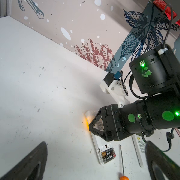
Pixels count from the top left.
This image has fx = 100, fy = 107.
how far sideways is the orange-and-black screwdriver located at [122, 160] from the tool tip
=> Taken left-right from the claw, the orange-and-black screwdriver located at [122, 160] is located 7.4 cm right.
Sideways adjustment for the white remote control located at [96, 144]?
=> The lateral move that lines the hand up with the white remote control located at [96, 144] is 0.5 cm right.
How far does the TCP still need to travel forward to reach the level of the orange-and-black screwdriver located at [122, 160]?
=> The orange-and-black screwdriver located at [122, 160] lies ahead of the gripper tips, along the gripper axis, by 10.1 cm.
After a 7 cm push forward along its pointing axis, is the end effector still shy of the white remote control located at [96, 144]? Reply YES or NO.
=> YES
